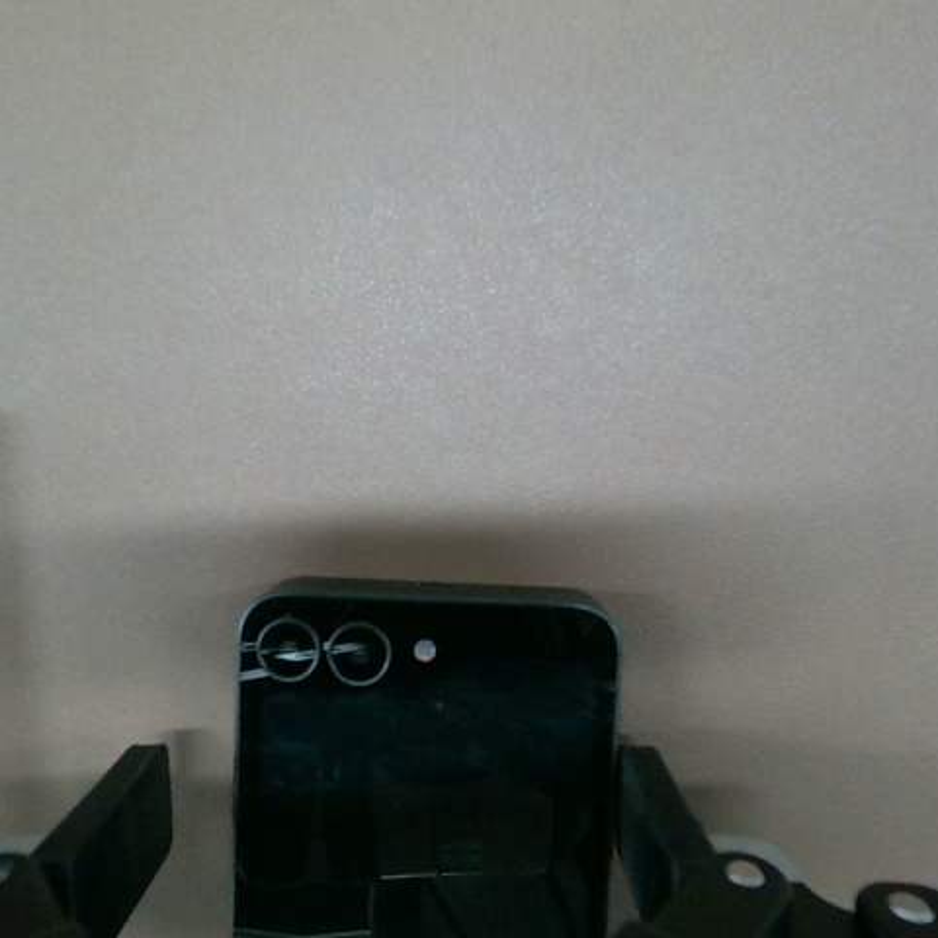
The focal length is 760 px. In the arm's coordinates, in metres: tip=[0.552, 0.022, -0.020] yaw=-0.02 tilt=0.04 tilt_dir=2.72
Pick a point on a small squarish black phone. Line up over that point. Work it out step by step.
Small squarish black phone: at (425, 784)
Going straight down, the gripper lands at: (394, 763)
Gap right in the image ≈ 0.008 m
Gap up in the image ≈ 0.008 m, ignoring height (the point only appears below the landing spot because of the viewpoint)
Image right, in the arm's axes = (cos(yaw), sin(yaw)) = (cos(-0.02), sin(-0.02)) = (1.000, -0.020)
Image up, in the arm's axes = (-sin(yaw), cos(yaw)) = (0.020, 1.000)
Move = gap right × image right + gap up × image up = 0.008 × (1.000, -0.020) + 0.008 × (0.020, 1.000) = (0.008, 0.008) m
Goal = tip + move = (0.552, 0.022) + (0.008, 0.008) = (0.560, 0.030) m
Length of the move = √(0.008² + 0.008²) = 0.011 m
Lined up before moving (within 0.02 m)? 0.011 < 0.02, so yes
